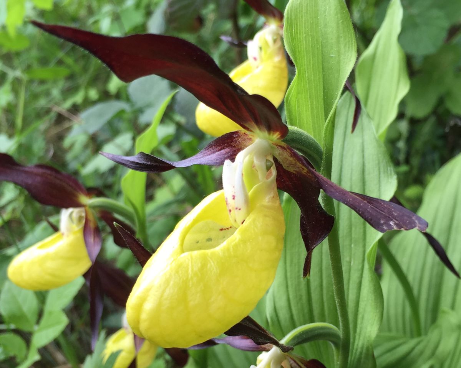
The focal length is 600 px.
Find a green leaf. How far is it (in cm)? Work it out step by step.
Position in the image: (140, 178)
Edges: (138, 232), (174, 91)
Apparent size = √((174 - 138)² + (232 - 91)²) = 146 px
Physical size ≈ 4.0 cm
Distance = focal length × physical size / apparent size = 600 × 4.0 / 146 = 16.4 cm
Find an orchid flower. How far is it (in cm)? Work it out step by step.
Position in the image: (254, 74)
Edges: (212, 135), (282, 15)
Apparent size = √((282 - 212)² + (135 - 15)²) = 139 px
Physical size ≈ 4.0 cm
Distance = focal length × physical size / apparent size = 600 × 4.0 / 139 = 17.3 cm
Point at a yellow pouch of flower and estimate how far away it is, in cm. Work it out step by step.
Position in the image: (208, 271)
Edges: (143, 336), (278, 199)
Apparent size = √((278 - 143)² + (336 - 199)²) = 192 px
Physical size ≈ 3.3 cm
Distance = focal length × physical size / apparent size = 600 × 3.3 / 192 = 10.3 cm
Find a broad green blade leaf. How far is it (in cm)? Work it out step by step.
Position in the image: (355, 250)
Edges: (317, 358), (365, 113)
Apparent size = √((365 - 317)² + (358 - 113)²) = 250 px
Physical size ≈ 5.8 cm
Distance = focal length × physical size / apparent size = 600 × 5.8 / 250 = 13.9 cm
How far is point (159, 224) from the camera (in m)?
0.21
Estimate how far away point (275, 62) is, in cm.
17.6
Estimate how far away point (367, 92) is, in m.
0.17
